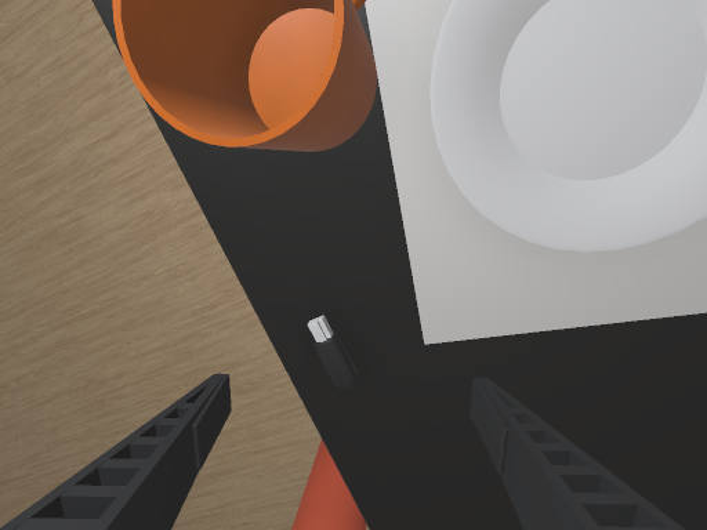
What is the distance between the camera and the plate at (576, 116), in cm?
~20.8 cm
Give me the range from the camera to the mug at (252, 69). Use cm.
~22.8 cm
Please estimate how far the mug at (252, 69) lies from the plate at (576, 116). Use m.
~0.187 m
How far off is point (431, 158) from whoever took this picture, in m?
~0.229 m
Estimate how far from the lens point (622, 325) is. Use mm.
~239 mm
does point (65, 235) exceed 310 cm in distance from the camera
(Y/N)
N
